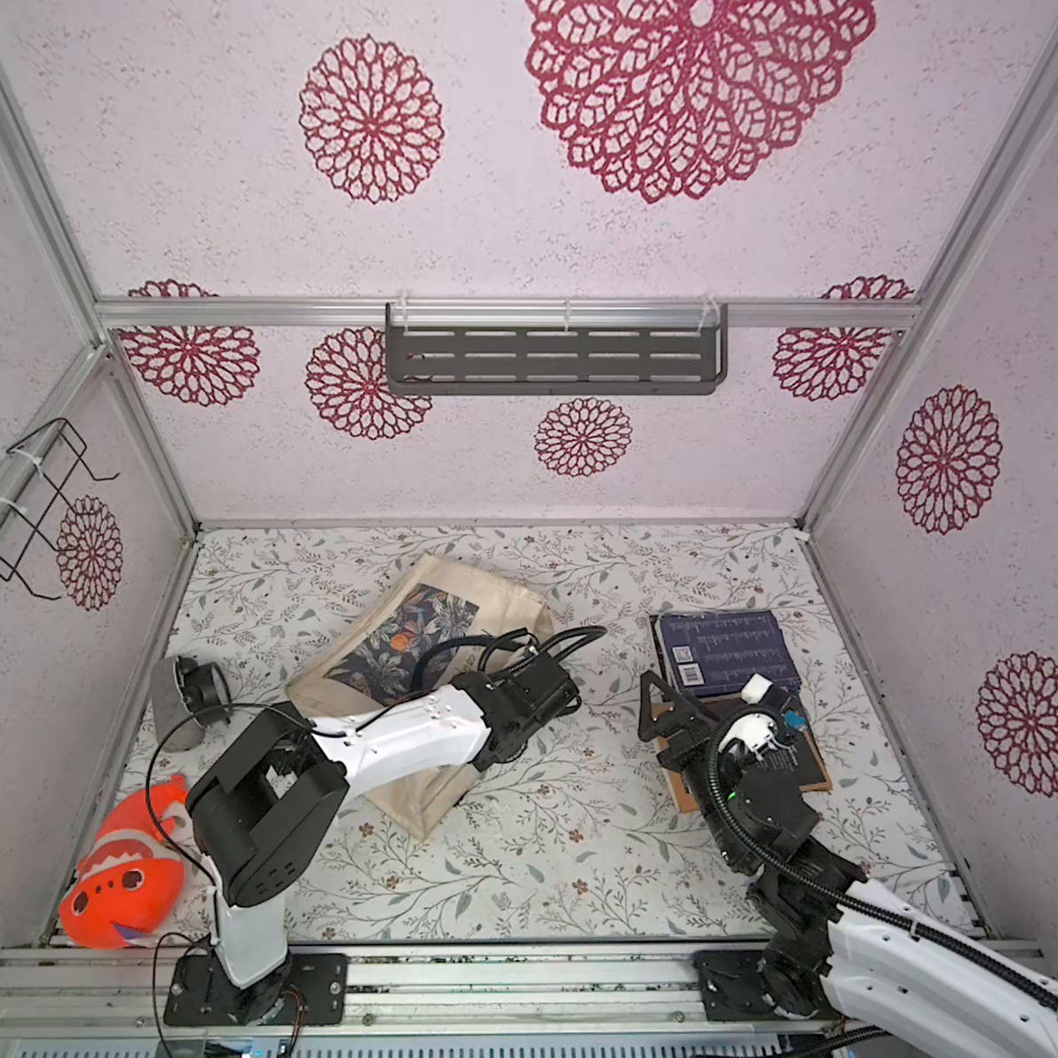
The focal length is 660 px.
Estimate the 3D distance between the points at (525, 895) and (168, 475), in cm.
90.7
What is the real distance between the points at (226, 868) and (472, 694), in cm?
26.2
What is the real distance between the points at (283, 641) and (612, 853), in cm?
59.7
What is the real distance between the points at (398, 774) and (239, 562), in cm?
74.5
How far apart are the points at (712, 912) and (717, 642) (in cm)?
38.0
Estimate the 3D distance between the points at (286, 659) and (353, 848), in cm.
32.3
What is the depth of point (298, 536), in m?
1.219
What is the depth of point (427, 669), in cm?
95.2
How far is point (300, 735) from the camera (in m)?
0.506
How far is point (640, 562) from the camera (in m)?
1.180
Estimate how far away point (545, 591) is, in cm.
114.1
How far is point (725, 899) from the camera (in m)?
0.821
